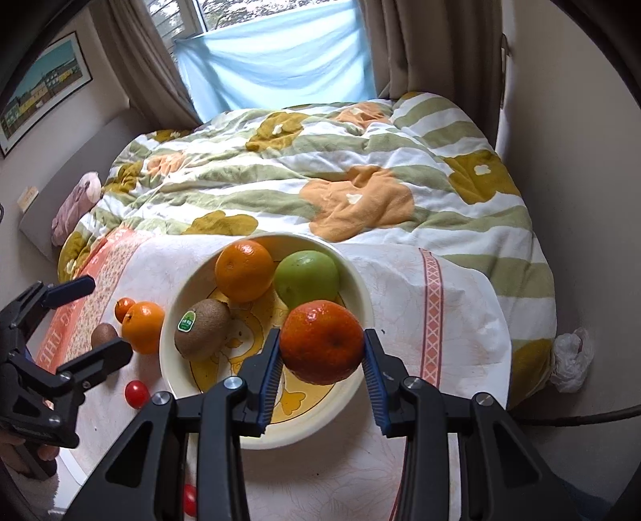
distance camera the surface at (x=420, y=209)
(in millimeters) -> 498 millimeters
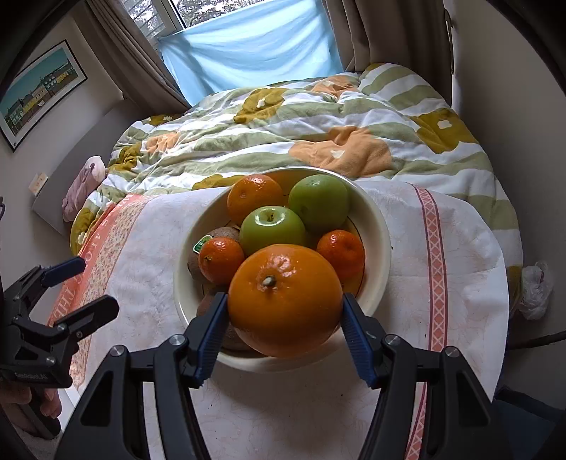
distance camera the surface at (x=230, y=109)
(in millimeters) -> 858 millimeters
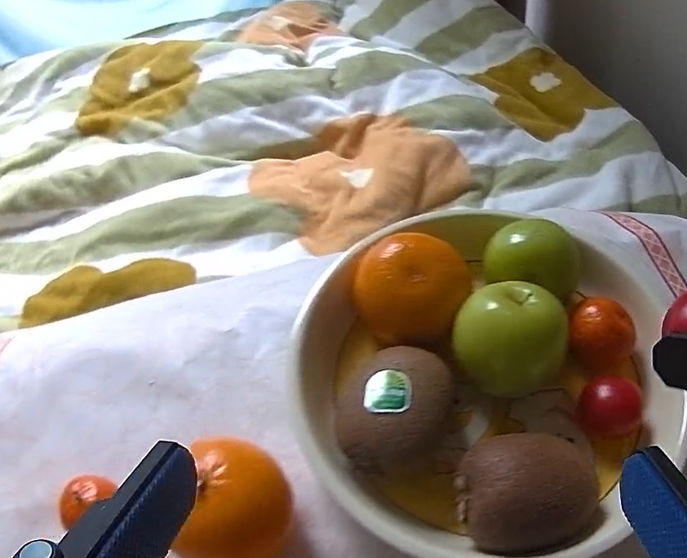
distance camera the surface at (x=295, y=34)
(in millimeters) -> 918 millimeters
